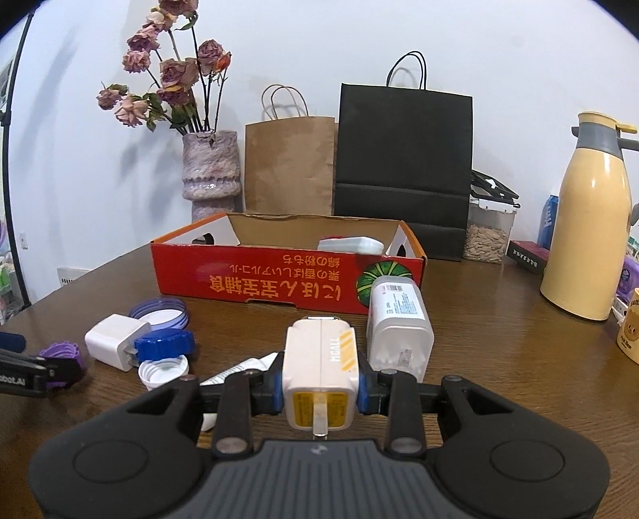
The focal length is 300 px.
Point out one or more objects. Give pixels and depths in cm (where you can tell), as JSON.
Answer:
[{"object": "white jar", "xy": [399, 327], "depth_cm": 18.3}, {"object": "cream plug adapter", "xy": [320, 359], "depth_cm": 11.7}, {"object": "red cardboard box", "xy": [280, 280], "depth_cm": 31.6}, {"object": "yellow thermos", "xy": [591, 240]}, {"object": "black bag", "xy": [403, 160], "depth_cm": 48.2}, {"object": "seed container", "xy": [487, 236], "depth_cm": 50.6}]

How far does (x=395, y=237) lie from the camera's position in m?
0.48

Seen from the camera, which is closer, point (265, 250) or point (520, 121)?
point (265, 250)

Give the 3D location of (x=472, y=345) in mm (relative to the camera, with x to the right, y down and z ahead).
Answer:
(153, 57, 267)

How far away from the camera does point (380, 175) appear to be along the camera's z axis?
0.50m

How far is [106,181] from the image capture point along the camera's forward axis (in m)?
0.72

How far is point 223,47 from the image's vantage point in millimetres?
522

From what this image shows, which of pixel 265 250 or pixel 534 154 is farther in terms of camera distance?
pixel 534 154

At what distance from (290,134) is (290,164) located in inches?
2.57

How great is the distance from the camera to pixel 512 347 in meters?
0.26

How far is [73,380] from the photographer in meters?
0.16

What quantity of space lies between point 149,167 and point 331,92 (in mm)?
524

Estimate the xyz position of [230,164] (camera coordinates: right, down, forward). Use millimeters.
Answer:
(-189, -259, 563)

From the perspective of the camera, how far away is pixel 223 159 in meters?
0.54

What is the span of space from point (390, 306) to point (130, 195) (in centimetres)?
85.5

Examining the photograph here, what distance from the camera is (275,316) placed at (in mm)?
312

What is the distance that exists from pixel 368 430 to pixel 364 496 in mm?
139

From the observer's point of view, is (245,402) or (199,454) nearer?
(199,454)
